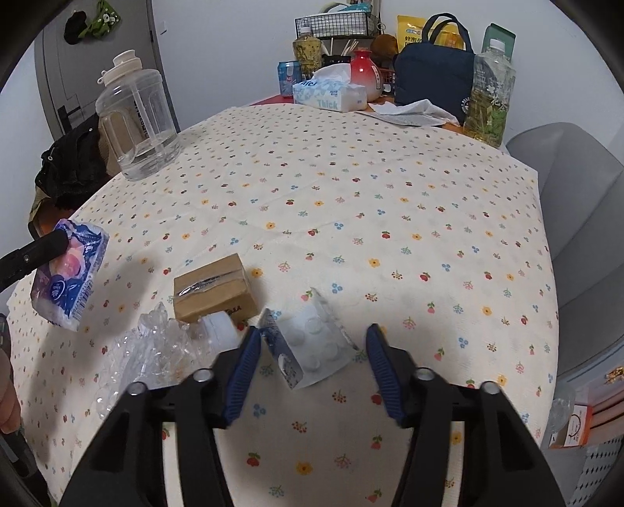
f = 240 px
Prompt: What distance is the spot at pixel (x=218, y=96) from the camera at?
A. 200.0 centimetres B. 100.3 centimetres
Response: B. 100.3 centimetres

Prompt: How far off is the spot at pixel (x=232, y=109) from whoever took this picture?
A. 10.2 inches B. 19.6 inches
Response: B. 19.6 inches

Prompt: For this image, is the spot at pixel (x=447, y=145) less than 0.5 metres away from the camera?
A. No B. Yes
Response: B. Yes

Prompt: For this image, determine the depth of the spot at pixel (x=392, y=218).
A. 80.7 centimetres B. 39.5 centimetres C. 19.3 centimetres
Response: C. 19.3 centimetres

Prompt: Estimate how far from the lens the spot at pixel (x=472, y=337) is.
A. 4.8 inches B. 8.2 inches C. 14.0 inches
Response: A. 4.8 inches

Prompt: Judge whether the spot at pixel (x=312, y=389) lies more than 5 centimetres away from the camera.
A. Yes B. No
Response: A. Yes

